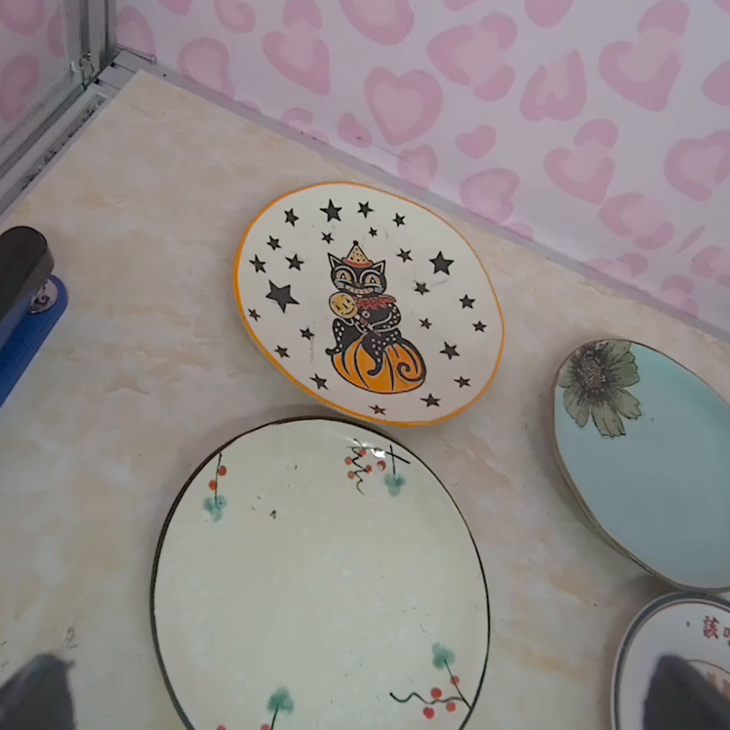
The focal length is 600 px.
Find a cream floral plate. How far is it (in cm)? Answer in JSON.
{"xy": [316, 569], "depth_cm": 36.8}
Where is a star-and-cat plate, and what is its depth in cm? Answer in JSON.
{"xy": [365, 292], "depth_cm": 49.0}
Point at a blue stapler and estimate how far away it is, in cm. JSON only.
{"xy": [11, 304], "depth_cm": 34.4}
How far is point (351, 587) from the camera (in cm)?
36.8
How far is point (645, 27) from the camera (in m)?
0.470
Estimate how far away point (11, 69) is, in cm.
50.6
